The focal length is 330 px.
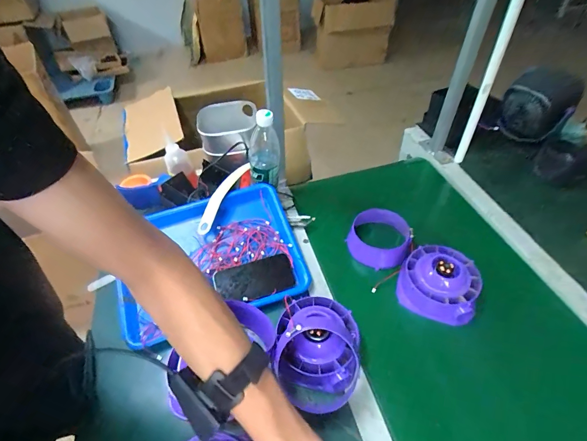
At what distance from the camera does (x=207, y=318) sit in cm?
30.3

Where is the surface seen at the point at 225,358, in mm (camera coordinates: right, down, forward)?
(-62, 126, 303)

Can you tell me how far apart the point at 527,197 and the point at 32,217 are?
970mm

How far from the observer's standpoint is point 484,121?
2.624 feet

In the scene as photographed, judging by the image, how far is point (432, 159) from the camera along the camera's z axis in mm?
895

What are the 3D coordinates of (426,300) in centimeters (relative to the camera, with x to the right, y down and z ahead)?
(23.2, 13.9, 58.1)

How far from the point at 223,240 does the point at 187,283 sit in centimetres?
35.9

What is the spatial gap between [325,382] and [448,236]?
1.543 ft

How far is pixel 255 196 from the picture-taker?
27.86 inches

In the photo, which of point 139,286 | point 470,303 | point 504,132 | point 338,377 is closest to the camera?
point 139,286

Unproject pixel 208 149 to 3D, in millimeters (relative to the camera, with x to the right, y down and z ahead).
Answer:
(-200, -165, 778)

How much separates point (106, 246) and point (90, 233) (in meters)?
0.02

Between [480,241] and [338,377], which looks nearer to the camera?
[338,377]

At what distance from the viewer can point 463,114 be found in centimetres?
84.1

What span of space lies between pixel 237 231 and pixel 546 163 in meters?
0.74

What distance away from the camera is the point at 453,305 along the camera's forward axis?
56.1cm

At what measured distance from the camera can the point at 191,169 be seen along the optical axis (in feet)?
2.61

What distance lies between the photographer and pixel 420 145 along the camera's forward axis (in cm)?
95.9

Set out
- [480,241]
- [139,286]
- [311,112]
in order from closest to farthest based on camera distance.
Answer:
1. [139,286]
2. [480,241]
3. [311,112]

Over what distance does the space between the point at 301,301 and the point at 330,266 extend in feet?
1.33

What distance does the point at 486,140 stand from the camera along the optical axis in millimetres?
818

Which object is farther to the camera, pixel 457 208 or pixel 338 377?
pixel 457 208
